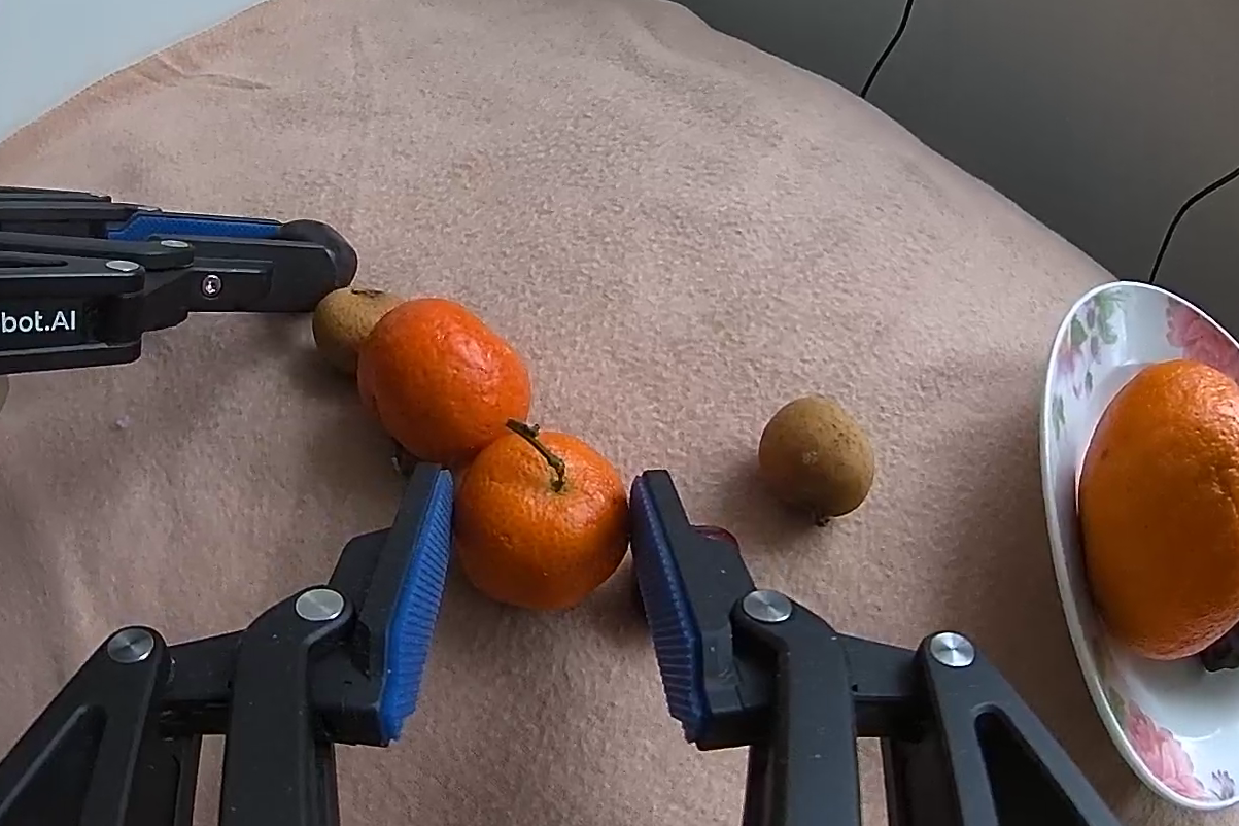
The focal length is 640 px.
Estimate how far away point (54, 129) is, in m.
0.254
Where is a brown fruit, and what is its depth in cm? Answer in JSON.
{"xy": [814, 448], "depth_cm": 13.0}
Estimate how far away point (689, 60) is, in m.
0.276
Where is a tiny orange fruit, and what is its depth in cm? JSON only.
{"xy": [539, 500], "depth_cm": 11.5}
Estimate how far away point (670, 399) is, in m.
0.165
